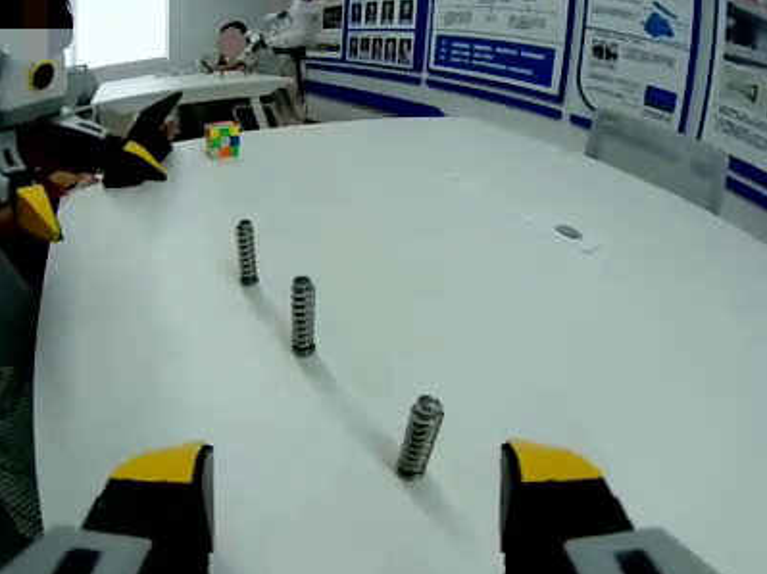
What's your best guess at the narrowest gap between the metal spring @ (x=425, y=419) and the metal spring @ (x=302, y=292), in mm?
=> 105
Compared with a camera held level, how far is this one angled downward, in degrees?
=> 33
